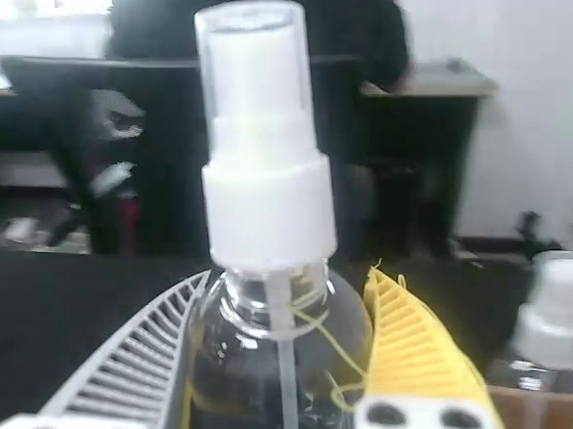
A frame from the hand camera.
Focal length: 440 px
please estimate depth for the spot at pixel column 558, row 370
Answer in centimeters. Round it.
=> 18
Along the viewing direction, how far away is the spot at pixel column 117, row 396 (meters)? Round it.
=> 0.08
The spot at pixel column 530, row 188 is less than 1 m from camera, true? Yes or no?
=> no
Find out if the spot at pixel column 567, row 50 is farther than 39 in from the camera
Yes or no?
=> yes
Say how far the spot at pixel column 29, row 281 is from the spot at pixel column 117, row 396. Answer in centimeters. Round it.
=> 42
